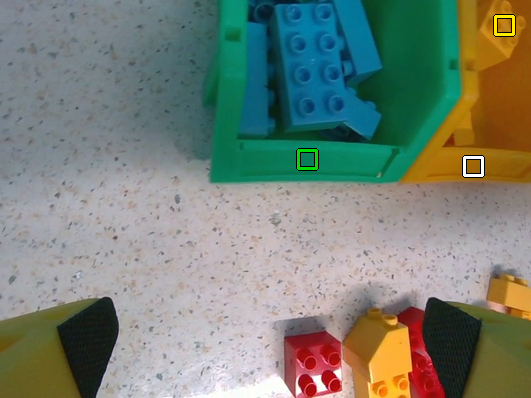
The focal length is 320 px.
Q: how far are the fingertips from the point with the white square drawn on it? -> 7.5 inches
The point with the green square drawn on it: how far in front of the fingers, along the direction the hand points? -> 4.0 inches
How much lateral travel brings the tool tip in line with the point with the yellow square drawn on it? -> Right: 6.4 inches
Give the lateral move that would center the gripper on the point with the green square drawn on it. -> Right: 0.8 inches
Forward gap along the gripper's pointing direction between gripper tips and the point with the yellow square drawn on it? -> 7.5 inches
